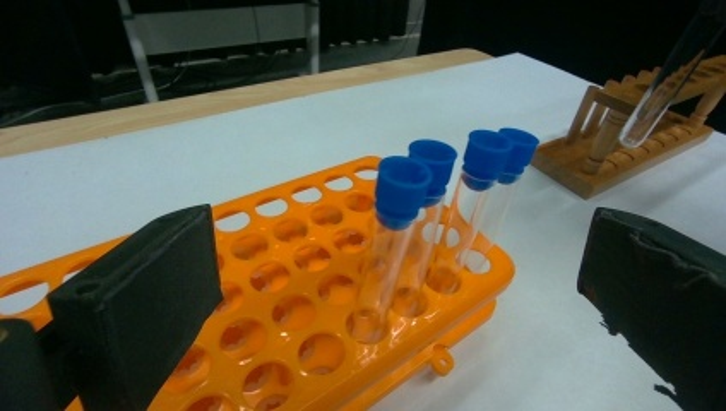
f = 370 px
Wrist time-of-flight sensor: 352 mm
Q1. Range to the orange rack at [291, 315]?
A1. Roughly 16.3 cm

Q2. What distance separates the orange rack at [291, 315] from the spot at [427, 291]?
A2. Roughly 6.2 cm

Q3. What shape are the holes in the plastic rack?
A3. Round

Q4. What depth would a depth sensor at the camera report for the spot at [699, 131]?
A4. Roughly 41.7 cm

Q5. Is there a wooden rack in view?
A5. Yes, there is a wooden rack at the upper right.

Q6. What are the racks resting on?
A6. They are resting on a table with a white surface.

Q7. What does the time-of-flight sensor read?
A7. 352 mm

